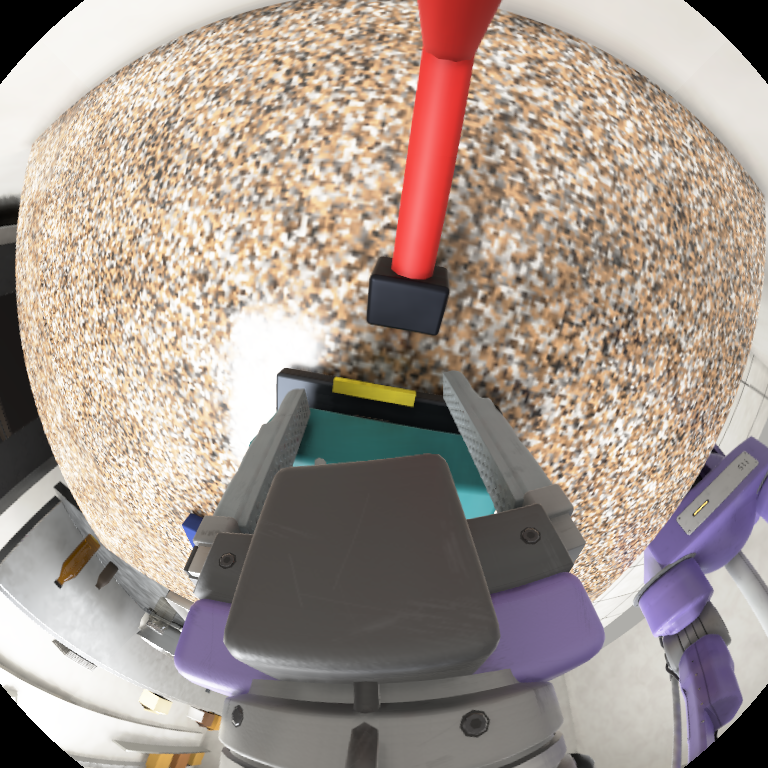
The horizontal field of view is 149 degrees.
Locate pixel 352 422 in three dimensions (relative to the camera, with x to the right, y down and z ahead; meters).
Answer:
(-0.019, 0.024, 0.178)

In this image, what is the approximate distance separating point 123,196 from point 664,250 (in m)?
0.51

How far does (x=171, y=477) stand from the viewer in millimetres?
289

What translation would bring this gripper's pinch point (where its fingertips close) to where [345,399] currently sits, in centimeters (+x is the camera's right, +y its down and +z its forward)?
(-2.2, 0.6, 3.8)

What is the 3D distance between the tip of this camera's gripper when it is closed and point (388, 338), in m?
0.05

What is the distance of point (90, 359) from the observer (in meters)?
0.24

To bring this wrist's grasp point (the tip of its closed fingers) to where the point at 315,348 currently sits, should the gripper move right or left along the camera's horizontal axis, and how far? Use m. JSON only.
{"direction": "left", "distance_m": 0.045}

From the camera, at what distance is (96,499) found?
372 millimetres

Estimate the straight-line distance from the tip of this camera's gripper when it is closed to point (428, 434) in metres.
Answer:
0.04

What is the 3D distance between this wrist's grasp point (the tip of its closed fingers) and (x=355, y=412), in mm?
47

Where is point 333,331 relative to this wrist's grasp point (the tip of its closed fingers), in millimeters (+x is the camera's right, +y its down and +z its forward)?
(-31, -43, 37)

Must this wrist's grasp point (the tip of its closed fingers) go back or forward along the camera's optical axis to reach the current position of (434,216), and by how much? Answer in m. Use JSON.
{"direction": "back", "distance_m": 0.056}

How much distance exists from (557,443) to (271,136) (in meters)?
0.34

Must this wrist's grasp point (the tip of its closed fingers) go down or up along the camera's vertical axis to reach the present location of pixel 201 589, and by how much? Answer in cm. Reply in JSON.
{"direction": "down", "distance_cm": 3.9}

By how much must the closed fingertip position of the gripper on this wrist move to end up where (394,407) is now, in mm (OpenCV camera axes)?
(13, 11, 37)

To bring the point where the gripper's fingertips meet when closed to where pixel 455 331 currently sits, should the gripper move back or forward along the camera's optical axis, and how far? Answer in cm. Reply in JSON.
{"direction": "forward", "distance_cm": 2.9}

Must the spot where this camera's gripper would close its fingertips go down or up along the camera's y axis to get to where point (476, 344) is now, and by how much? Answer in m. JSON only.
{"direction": "up", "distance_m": 0.033}

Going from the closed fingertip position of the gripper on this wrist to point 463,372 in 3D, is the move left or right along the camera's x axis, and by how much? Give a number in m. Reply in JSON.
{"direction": "right", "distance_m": 0.063}

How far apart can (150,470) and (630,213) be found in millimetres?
582

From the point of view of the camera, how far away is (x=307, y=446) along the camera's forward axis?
0.484 ft
